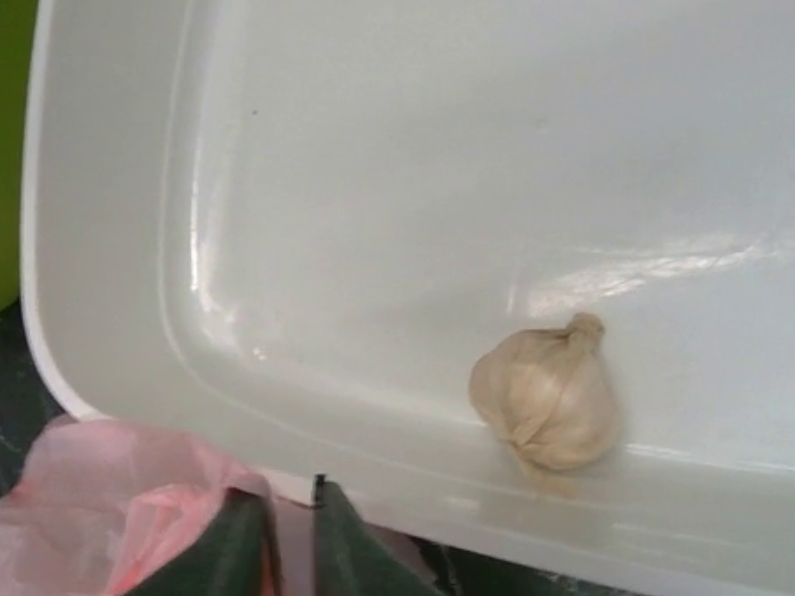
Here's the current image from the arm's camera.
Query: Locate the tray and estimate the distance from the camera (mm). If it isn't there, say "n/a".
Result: (130, 235), 334 mm
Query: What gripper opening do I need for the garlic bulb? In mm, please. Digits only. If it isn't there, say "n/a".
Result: 43
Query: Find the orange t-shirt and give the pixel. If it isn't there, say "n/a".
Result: n/a
